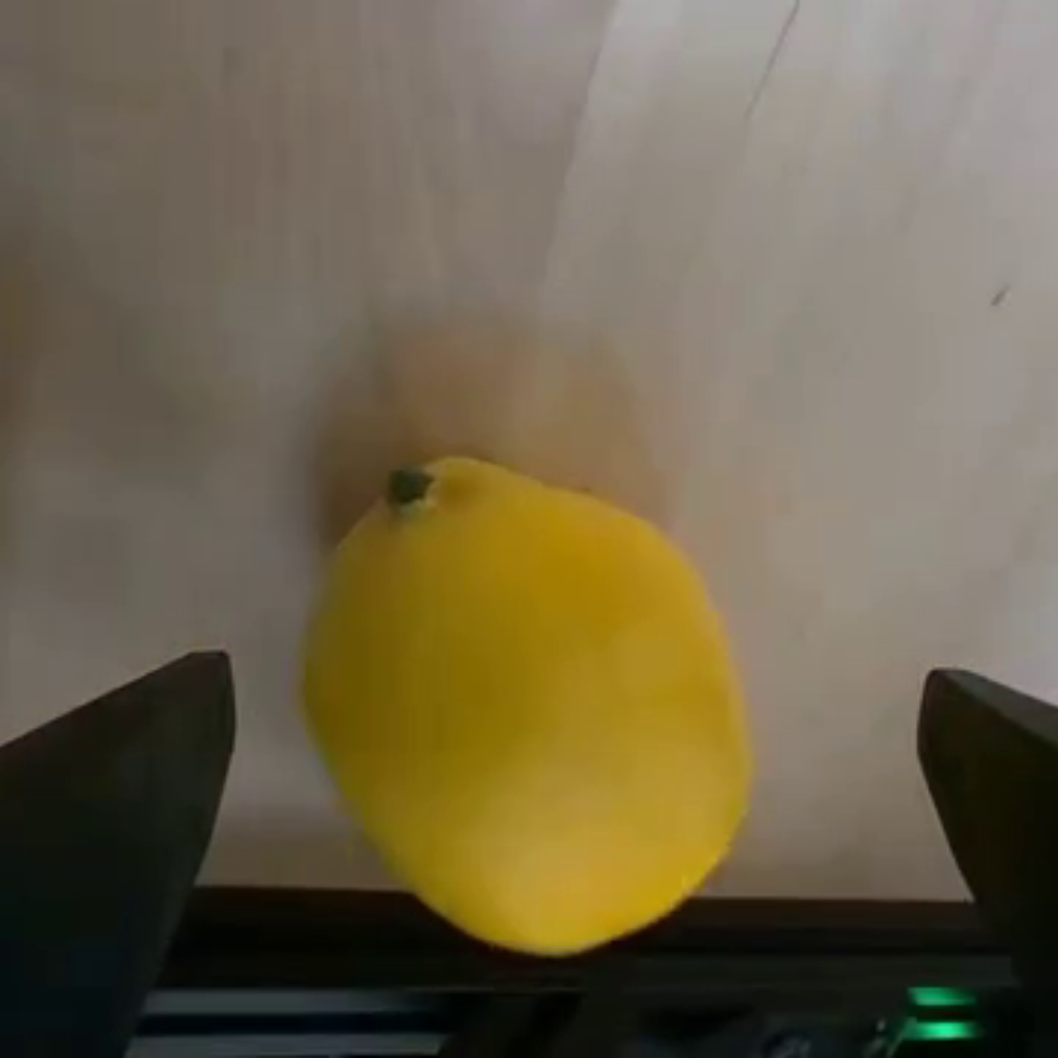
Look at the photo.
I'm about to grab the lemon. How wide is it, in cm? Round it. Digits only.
6
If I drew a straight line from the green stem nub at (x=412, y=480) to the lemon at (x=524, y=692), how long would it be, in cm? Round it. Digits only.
3
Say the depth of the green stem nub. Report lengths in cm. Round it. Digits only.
11
